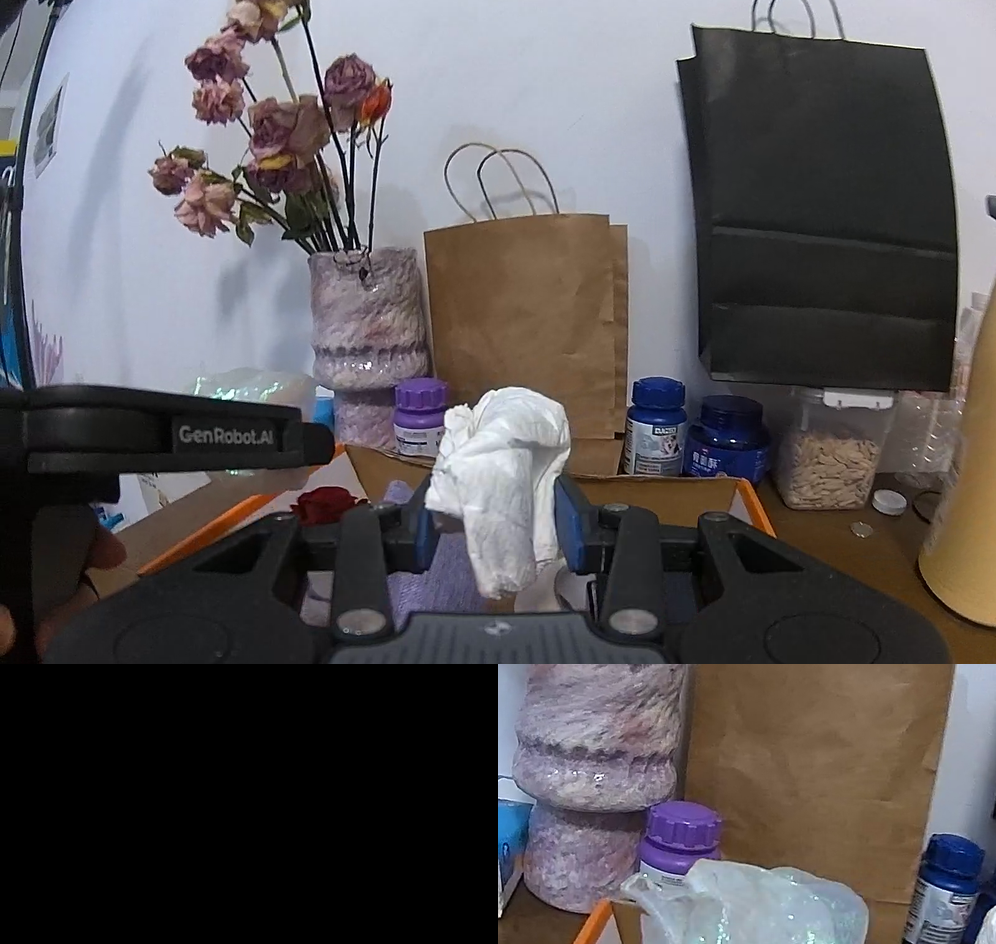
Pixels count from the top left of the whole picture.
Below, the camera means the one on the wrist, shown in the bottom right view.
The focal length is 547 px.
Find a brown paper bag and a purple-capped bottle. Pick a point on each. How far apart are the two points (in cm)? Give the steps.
Brown paper bag: at (820, 774), depth ≈ 40.8 cm
Purple-capped bottle: at (677, 848), depth ≈ 38.3 cm
Offset across the image ≈ 11.8 cm
Depth offset = 40.8 - 38.3 = 2.5 cm
Total distance = √(offset across the image² + depth offset²) = √(11.8² + 2.5²) = 12.1 cm
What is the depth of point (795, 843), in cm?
42.4
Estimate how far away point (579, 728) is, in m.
0.359
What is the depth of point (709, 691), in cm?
42.2
